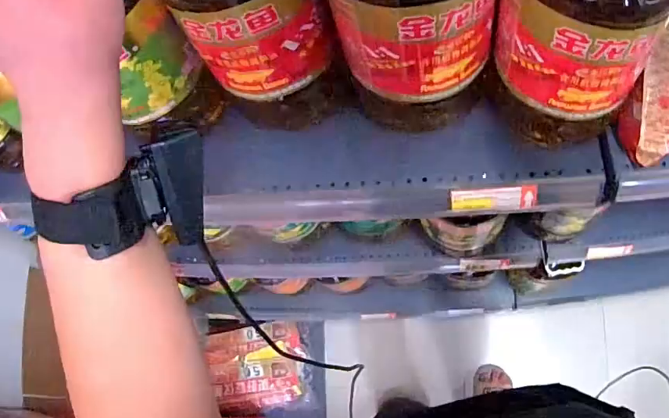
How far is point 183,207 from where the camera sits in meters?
0.270

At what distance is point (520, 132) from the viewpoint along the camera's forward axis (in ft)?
1.665

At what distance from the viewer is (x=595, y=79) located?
1.128 feet

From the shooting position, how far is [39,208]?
214mm

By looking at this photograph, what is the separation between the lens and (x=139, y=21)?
1.363 ft

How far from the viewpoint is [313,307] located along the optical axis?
1363mm

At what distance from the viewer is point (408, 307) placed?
128.2 cm

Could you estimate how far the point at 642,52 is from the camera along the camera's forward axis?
1.001 ft

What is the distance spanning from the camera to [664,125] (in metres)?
0.414

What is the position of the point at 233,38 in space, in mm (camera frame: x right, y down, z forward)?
(-90, -143, 388)
